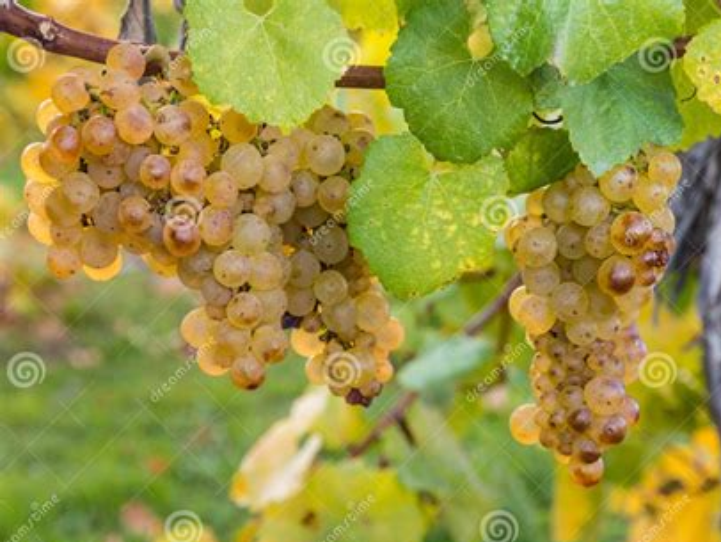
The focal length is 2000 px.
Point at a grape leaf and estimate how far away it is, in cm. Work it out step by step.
Location: (347, 514)
Edge pixels: (256, 530), (419, 509)
Size in the image = sqrt((419 - 256)^2 + (530 - 509)^2) = 164 px
Physical size ≈ 9.9 cm
Depth = focal length * physical size / size in the image = 2000 * 9.9 / 164 = 120.7 cm
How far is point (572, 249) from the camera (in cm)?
79.3
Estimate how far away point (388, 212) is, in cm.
77.4
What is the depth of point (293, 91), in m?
0.758
